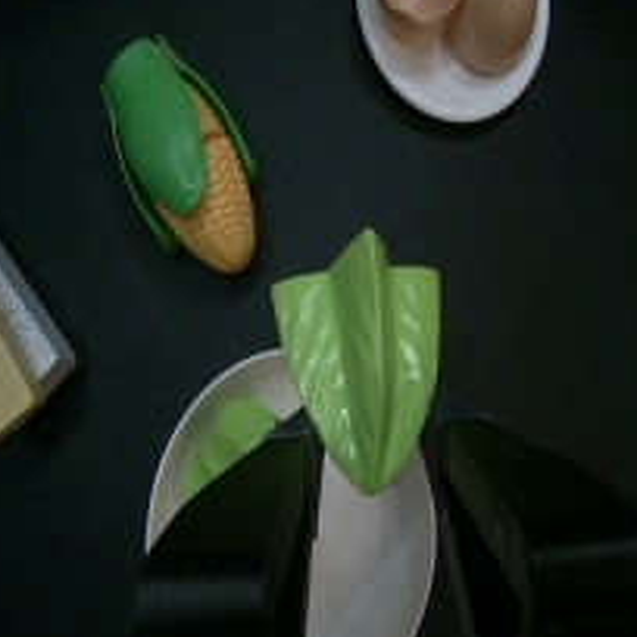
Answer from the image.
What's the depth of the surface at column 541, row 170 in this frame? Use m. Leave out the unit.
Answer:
0.269
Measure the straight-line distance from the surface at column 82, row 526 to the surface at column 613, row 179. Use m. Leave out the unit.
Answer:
0.313
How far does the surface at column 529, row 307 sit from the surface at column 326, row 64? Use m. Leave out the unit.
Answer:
0.148
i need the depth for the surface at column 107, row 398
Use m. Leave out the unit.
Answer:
0.242
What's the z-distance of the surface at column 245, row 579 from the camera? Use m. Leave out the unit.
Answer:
0.071
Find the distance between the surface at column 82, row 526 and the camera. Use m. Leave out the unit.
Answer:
0.236
